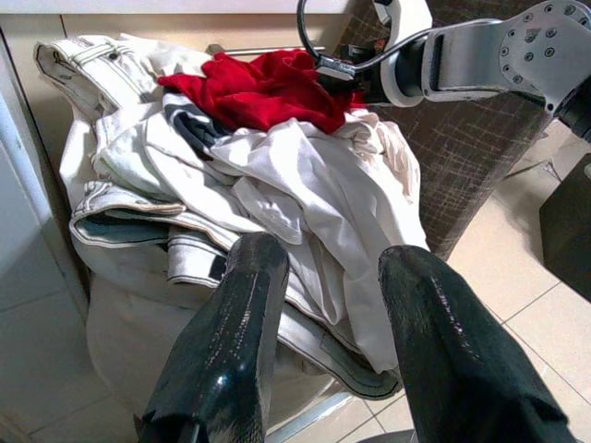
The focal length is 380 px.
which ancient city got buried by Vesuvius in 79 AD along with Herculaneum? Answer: Pompeii
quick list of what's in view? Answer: White clothes, a red cloth, a pale basket or hamper under the pile, dark gripper fingers, a second robot arm, a brown patterned surface and a tiled floor.
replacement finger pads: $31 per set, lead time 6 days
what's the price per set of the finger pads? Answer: The finger pads are $31 per set.
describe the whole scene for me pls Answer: A wrist camera looks down at a heap of mostly white clothes piled on a pale basket or hamper, with a red cloth on top at the back. Two dark gripper fingers reach in from the bottom, and another robot arm comes in from the upper right. The floor is light tile, and there's a dark brown patterned surface behind the pile on the right.
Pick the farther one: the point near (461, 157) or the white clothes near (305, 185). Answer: The point near (461, 157).
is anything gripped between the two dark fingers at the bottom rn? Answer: No, the fingers are open with nothing clamped between them, just hovering over or near the laundry.
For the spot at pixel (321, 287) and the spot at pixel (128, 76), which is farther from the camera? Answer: The spot at pixel (128, 76).
